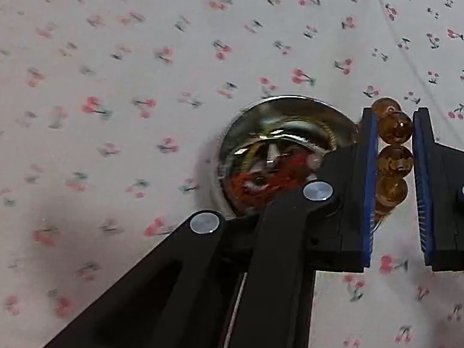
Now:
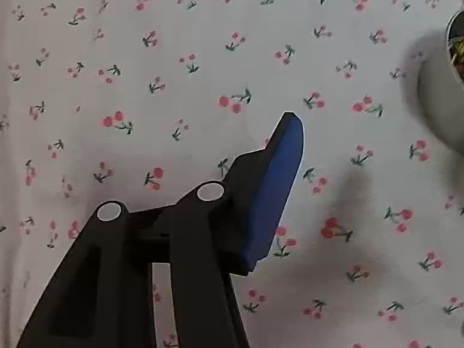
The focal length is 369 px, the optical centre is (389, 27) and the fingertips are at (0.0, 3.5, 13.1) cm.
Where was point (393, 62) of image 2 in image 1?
[183, 174]
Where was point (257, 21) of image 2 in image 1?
[46, 147]
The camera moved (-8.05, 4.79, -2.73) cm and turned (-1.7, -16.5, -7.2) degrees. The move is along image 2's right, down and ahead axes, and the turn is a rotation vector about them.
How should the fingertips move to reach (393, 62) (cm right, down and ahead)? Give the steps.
Match in image 1: (183, 174)
Lens distortion: too large to triangulate
Estimated depth: about 24.7 cm
Right of the camera = (x - centre x) * depth / focal length = (393 - 389) * 24.7 / 369 = 0.3 cm
Down from the camera = (y - centre y) * depth / focal length = (62 - 27) * 24.7 / 369 = 2.3 cm
Offset = (right, down, depth) - fingertips = (0.3, 2.3, 24.7) - (0.0, 3.5, 13.1) = (0.3, -1.2, 11.6) cm
Between the fingers? no
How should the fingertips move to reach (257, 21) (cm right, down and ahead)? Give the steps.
Match in image 1: (46, 147)
Lens distortion: too large to triangulate
Estimated depth: about 22.7 cm
Right of the camera: about -8.5 cm
Down from the camera: about -0.4 cm
Offset = (right, down, depth) - fingertips = (-8.5, -0.4, 22.7) - (0.0, 3.5, 13.1) = (-8.5, -3.9, 9.6) cm
Between the fingers? no
